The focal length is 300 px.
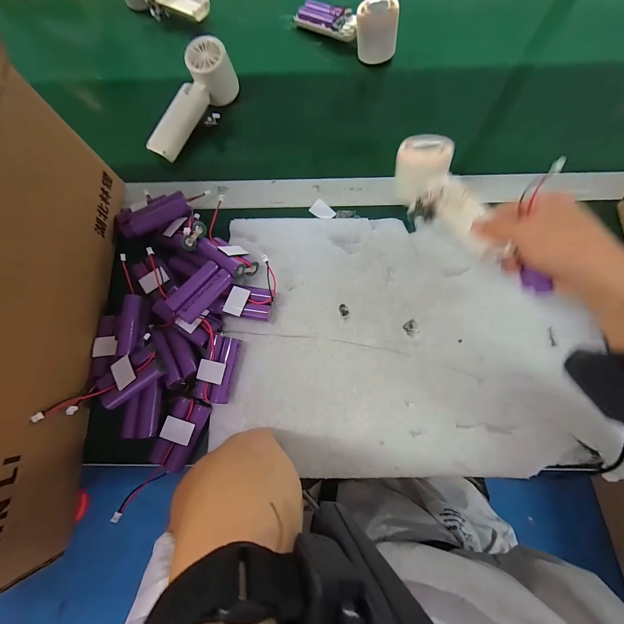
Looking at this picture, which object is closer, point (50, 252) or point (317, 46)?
point (50, 252)

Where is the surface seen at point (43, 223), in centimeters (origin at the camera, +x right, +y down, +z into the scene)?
(-23.1, -7.6, 25.6)

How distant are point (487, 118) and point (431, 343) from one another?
26.57 inches

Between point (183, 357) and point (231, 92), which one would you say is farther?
point (231, 92)

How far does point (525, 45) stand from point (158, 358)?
863 millimetres

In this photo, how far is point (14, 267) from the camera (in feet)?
0.741

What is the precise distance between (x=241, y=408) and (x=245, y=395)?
0.013m

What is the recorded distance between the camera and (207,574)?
0.315 ft

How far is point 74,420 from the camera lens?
0.281 metres

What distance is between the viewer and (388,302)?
33.3 centimetres

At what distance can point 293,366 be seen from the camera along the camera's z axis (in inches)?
12.40

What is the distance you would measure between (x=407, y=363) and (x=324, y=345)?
0.294 ft

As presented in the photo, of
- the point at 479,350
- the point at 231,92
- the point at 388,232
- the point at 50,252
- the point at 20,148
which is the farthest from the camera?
the point at 231,92

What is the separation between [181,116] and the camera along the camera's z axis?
0.396m

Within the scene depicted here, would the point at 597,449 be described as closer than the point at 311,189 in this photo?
Yes

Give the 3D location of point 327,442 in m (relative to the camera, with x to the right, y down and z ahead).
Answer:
(0.016, 0.129, 0.294)

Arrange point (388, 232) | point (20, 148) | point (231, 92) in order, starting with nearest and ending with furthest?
point (20, 148) < point (388, 232) < point (231, 92)

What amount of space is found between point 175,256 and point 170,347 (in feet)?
0.358

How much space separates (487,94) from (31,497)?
97.5cm

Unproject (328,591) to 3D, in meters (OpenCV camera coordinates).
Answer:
(0.005, 0.085, 0.091)

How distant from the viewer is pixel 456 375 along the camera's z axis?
308 millimetres

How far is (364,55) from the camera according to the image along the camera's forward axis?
17.27 inches

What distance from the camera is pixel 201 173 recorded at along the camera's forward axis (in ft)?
1.462
